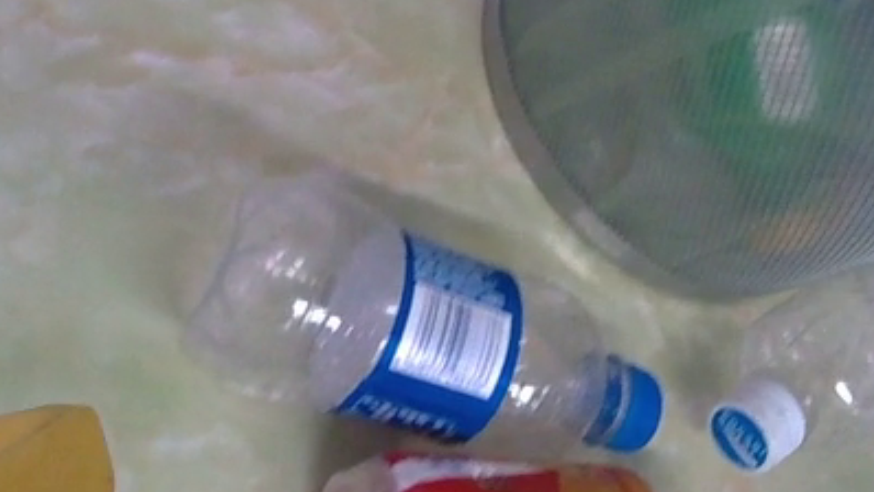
Tell me how wide the white cap at x=760, y=425 is. Give it in inches. Just the number.
1.4
Quick check: how far is the blue-white cap at x=635, y=403 from the white cap at x=760, y=425? Give it in inches. Just the number.
2.2
Please report the distance between the lens and the white cap at x=760, y=425. Give it in inches. Just the number.
12.3
